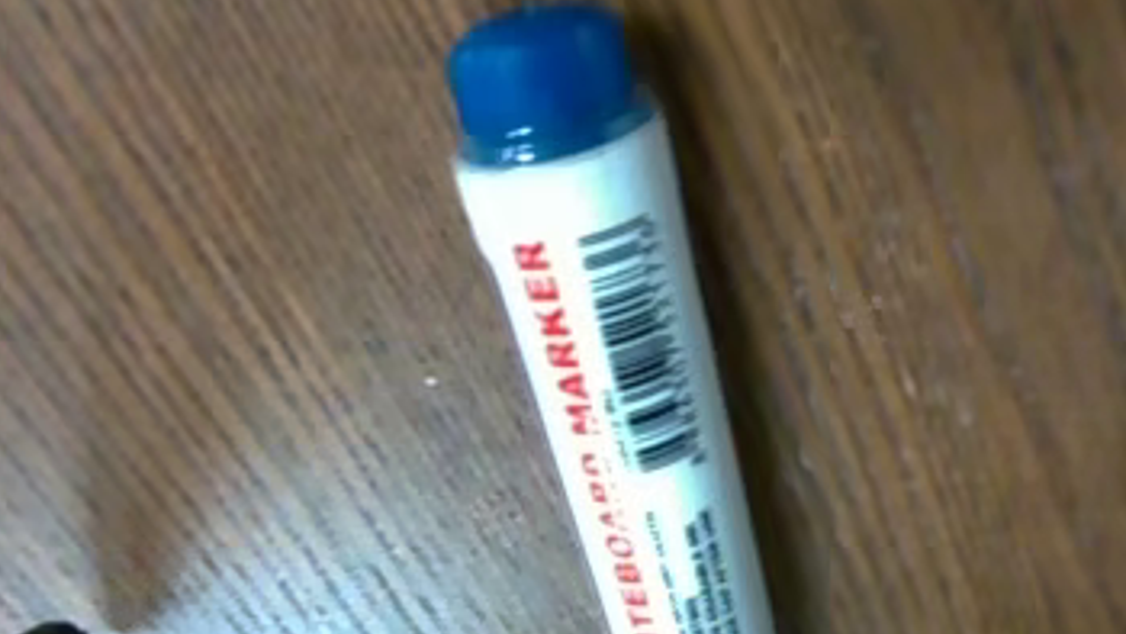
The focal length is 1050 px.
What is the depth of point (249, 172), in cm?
8.6
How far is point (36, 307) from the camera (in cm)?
8.9
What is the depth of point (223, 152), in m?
0.09
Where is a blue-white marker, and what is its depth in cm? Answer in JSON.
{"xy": [571, 191], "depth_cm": 7.3}
